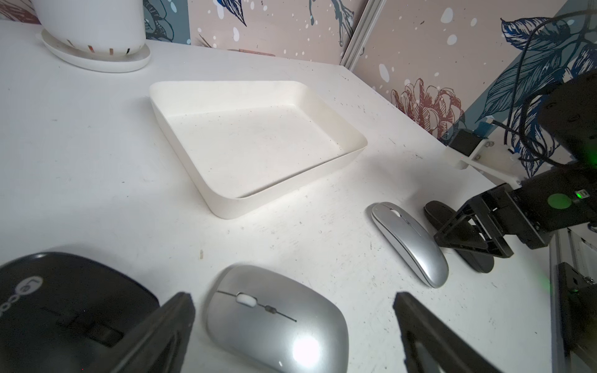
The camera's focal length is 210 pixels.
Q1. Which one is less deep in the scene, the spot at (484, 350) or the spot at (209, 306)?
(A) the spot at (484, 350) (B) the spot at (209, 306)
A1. B

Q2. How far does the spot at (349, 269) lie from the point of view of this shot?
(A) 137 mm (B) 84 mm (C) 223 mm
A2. C

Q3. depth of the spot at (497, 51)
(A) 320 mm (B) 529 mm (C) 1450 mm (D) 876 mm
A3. B

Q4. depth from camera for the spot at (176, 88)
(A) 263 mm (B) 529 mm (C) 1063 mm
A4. A

